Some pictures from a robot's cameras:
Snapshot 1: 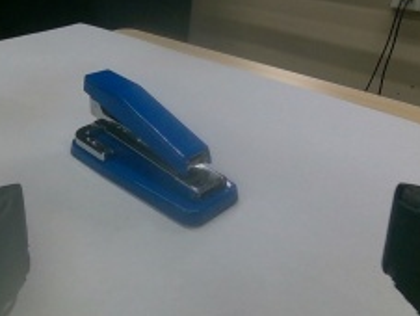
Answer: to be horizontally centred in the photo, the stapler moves right.
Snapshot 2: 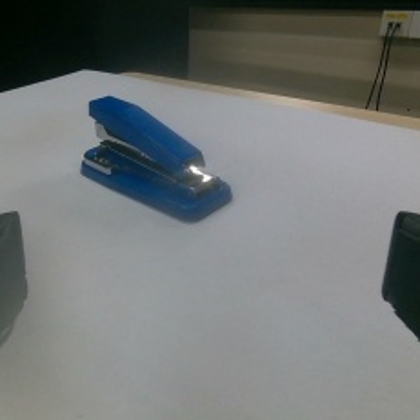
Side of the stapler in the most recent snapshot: left.
